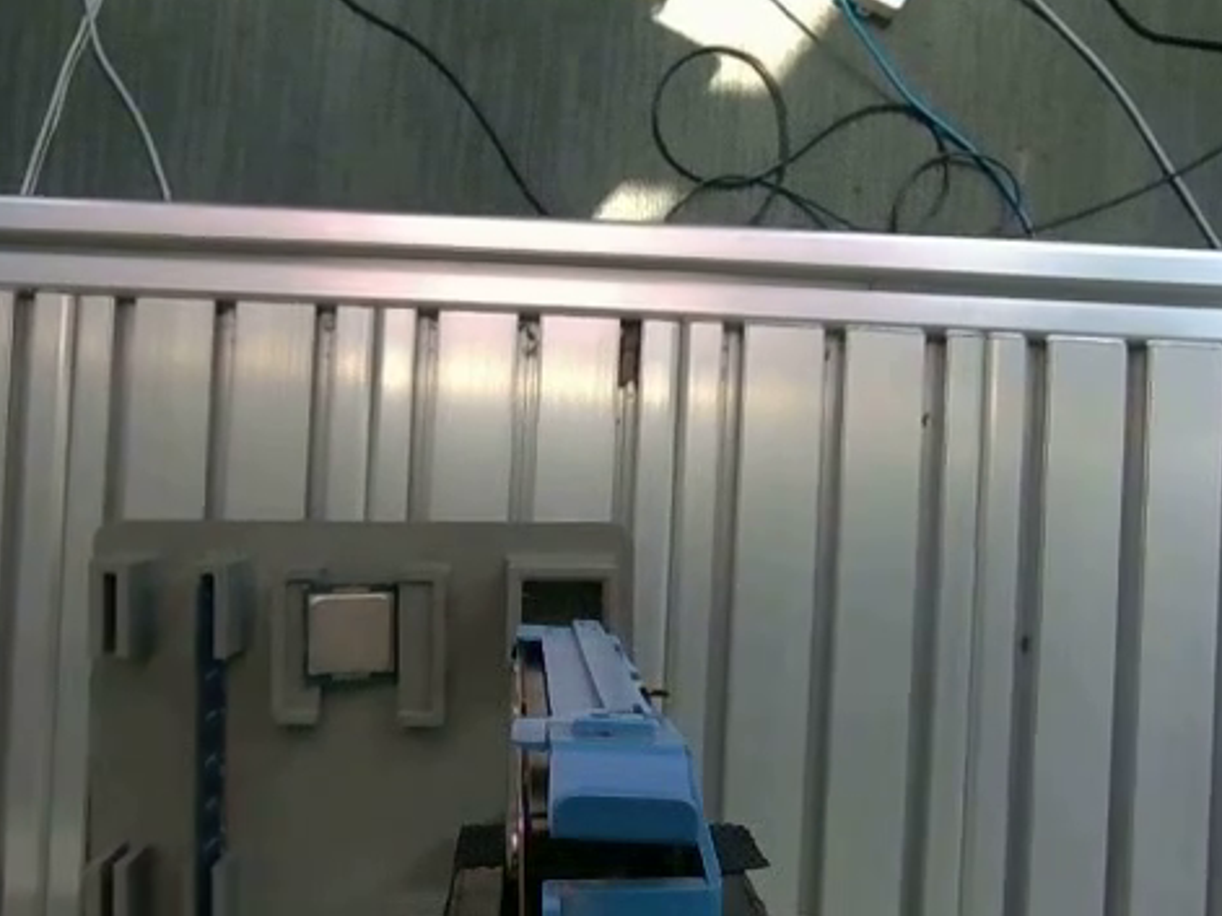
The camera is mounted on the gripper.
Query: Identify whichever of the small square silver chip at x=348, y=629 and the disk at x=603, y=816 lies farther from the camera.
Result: The small square silver chip
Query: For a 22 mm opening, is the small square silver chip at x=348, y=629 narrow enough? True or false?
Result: False
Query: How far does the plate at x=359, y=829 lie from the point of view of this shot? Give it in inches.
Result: 15.4 in
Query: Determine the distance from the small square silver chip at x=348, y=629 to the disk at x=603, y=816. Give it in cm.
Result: 26.8 cm
